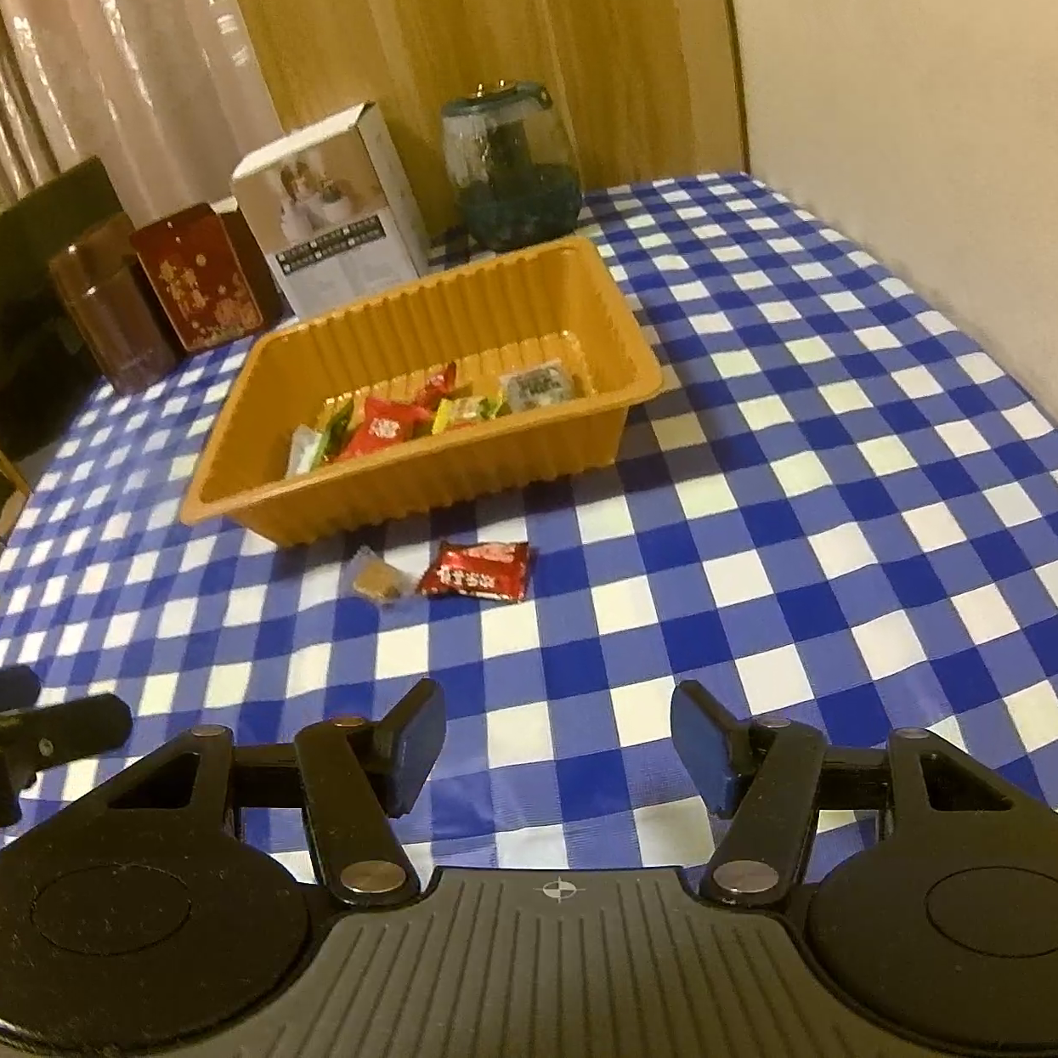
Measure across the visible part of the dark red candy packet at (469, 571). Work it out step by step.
True span ≈ 5.3 cm
Endpoints: (427, 571), (529, 571)
Span in the image = 529 − 427 = 102 px
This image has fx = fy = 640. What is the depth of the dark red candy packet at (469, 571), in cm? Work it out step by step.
Distance = focal length × true span / span in the image = 640 × 5.3 / 102 = 33.3 cm
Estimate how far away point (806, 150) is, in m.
0.51
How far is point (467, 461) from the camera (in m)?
0.33
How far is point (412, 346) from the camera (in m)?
0.46
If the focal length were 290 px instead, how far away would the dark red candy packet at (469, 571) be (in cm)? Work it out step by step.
Distance = focal length × true span / span in the image = 290 × 5.3 / 102 = 15.1 cm
